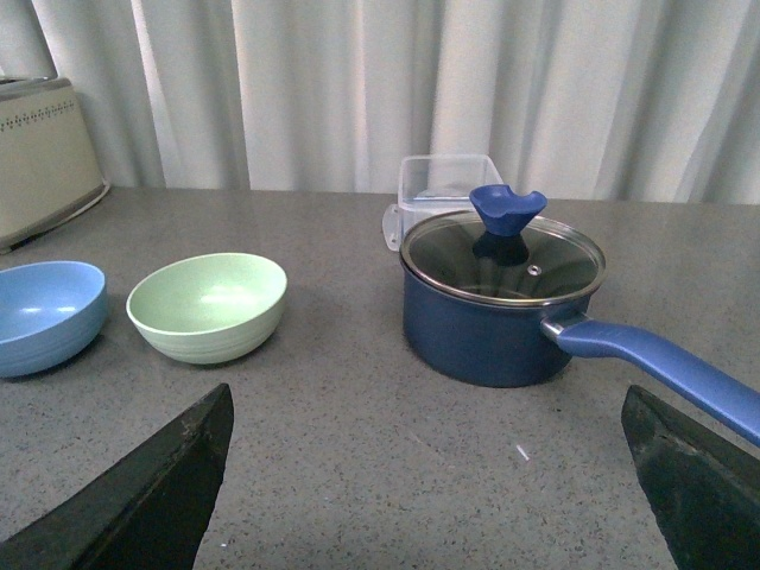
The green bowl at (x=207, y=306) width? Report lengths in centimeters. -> 12.6 cm
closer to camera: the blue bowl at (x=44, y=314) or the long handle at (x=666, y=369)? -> the long handle
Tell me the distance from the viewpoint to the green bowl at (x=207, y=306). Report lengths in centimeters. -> 46.0 cm
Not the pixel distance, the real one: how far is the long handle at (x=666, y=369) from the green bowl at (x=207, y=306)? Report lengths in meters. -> 0.385 m
